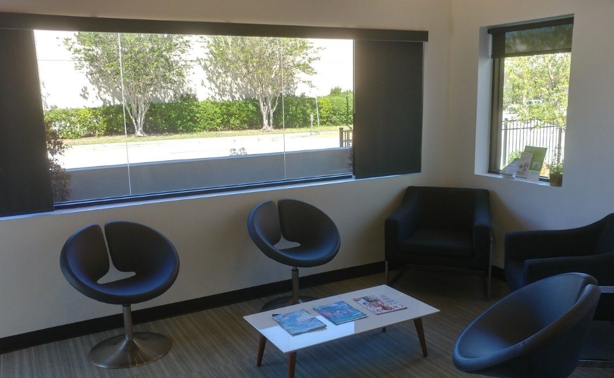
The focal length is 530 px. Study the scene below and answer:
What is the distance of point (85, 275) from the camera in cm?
364

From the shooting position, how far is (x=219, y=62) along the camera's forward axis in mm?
4562

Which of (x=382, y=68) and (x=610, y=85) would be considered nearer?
(x=610, y=85)

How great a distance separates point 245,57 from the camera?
4.66 m

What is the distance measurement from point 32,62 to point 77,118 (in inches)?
19.7

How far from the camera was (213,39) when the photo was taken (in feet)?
14.7

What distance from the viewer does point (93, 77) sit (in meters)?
4.07

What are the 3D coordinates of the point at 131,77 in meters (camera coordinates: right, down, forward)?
(-1.39, -0.88, 4.19)

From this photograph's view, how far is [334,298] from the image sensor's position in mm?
3869

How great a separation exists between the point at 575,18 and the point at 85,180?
4137 millimetres

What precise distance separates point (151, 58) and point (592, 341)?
3983mm

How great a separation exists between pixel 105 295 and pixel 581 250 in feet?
11.7

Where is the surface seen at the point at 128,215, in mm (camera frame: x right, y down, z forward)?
(-1422, 212, 4219)

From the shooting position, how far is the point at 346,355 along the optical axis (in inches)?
149

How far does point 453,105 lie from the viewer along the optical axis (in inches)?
218

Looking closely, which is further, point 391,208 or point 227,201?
point 391,208

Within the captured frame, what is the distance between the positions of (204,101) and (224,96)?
0.19 metres

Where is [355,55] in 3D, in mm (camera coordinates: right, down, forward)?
(457, -1272, 5031)

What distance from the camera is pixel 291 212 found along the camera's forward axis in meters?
4.74

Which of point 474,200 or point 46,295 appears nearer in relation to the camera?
point 46,295

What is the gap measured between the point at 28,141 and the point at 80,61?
0.72 metres
